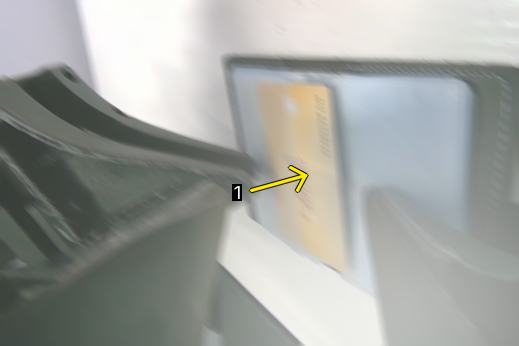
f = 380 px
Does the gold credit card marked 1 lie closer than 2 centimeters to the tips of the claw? No
